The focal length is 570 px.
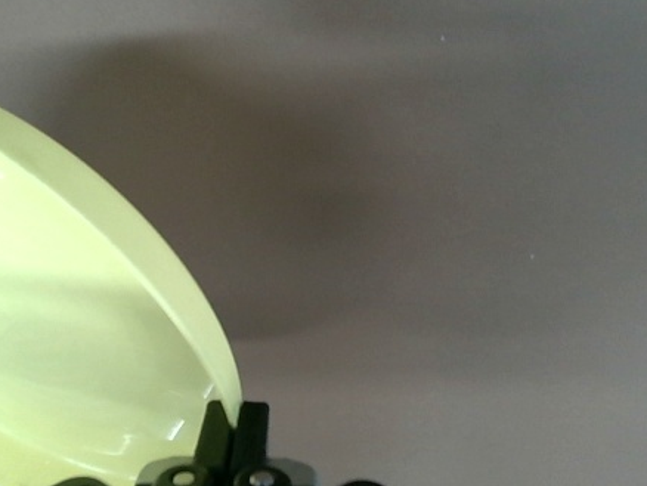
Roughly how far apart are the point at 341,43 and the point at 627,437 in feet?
1.04

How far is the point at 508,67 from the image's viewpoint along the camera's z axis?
0.28m

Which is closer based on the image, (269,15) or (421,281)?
(269,15)

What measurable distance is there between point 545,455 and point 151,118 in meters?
0.34

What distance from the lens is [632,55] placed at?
276 mm

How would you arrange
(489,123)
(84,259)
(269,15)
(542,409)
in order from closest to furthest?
1. (84,259)
2. (269,15)
3. (489,123)
4. (542,409)

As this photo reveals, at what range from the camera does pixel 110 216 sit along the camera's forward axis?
4.80 inches

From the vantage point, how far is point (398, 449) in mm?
404

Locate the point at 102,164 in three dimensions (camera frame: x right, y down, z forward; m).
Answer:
(-0.122, -0.043, 0.305)

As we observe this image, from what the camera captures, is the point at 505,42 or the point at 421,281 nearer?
the point at 505,42

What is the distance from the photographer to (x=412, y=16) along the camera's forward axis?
0.879 ft

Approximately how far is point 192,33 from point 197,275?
0.457ft

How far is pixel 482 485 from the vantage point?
0.42 metres

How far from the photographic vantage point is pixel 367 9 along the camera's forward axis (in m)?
0.27

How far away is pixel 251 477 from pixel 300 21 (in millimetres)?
216

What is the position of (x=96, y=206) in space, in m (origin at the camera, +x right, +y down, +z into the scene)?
(-0.049, -0.008, 0.120)

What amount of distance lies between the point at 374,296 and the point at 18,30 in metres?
0.24

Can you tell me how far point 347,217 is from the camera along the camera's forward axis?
1.045ft

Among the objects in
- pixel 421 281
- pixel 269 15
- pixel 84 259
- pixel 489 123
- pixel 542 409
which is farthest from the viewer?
pixel 542 409

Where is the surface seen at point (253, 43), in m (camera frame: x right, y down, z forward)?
(-0.034, -0.097, 0.274)

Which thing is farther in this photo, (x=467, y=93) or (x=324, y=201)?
(x=324, y=201)

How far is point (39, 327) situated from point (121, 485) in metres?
0.07

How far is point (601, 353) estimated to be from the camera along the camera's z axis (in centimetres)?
36.0
